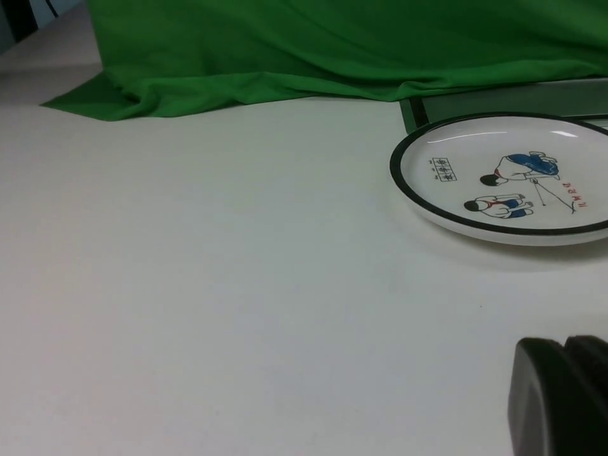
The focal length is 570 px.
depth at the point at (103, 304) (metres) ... 0.364
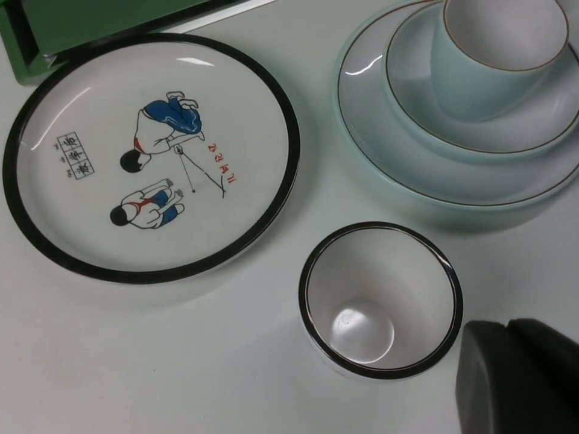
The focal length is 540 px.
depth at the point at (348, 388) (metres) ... 0.311
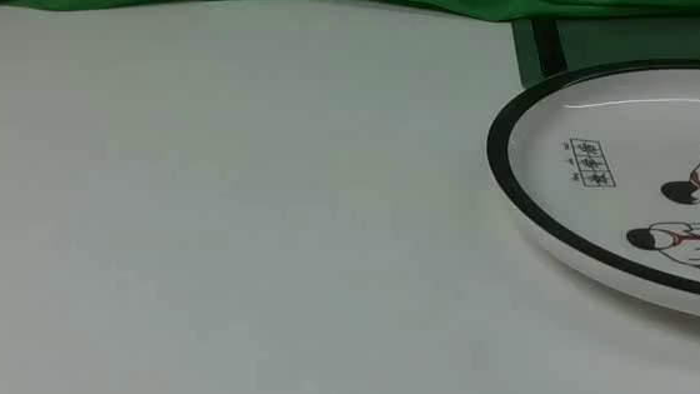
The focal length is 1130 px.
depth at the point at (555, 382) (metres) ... 0.349
